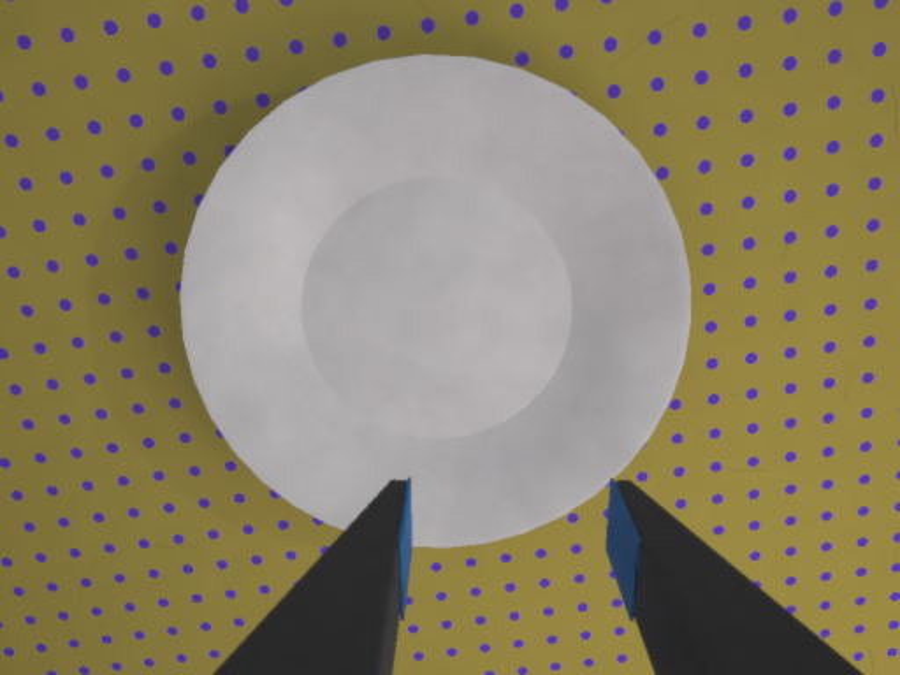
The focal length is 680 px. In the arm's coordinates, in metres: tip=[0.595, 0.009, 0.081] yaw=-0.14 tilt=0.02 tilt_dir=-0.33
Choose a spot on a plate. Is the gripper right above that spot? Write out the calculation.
Plate: pixel (436, 297)
Where the gripper would land: (478, 319)
Error right in the picture ≈ -0.018 m
Error up in the picture ≈ 0.010 m
Picture right, in the arm's axes = (cos(yaw), sin(yaw)) = (cos(-0.14), sin(-0.14)) = (0.990, -0.140)
Picture up, in the arm's axes = (-sin(yaw), cos(yaw)) = (0.140, 0.990)
Move = error right × picture right + error up × picture up = -0.018 × (0.990, -0.140) + 0.010 × (0.140, 0.990) = (-0.016, 0.012) m
Goal = tip + move = (0.595, 0.009) + (-0.016, 0.012) = (0.579, 0.021) m
Length of the move = √((-0.016)² + 0.012²) = 0.02000 m
Lined up (within 0.02 m)? 0.02000 ≥ 0.02, so no
